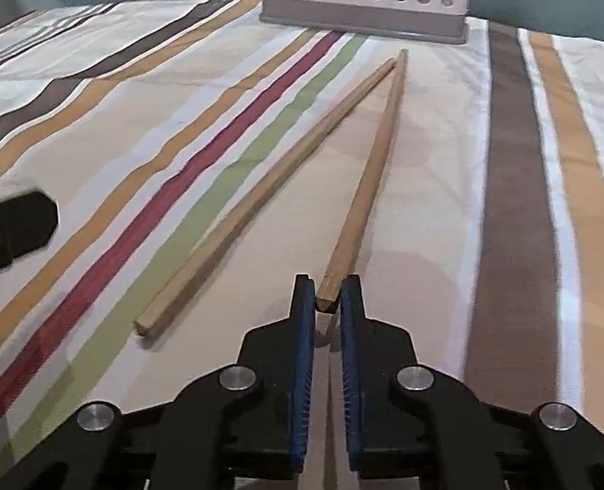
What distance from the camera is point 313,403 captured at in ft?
0.396

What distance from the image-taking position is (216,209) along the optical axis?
0.591 feet

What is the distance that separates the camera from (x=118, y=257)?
161 millimetres

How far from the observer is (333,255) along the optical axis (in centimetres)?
15.0

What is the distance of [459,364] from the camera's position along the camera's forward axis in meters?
0.126

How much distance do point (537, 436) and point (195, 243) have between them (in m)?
0.134

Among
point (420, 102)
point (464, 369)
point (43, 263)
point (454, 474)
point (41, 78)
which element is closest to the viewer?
point (454, 474)

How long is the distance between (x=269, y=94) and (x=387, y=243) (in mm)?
138

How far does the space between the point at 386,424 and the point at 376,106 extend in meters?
0.205

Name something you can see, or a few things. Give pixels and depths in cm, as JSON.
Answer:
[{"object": "striped tablecloth", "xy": [588, 218], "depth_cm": 16.6}]

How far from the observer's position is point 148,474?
0.063m

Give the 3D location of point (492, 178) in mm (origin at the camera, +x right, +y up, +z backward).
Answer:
(85, 28, -191)

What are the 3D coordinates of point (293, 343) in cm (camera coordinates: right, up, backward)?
(-0.2, -1.9, -8.8)

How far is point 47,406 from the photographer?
0.116 m

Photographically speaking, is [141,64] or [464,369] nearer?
[464,369]

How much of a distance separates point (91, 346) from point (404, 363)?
0.100 m

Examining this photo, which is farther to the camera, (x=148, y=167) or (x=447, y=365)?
(x=148, y=167)

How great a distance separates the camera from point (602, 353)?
12.1 centimetres
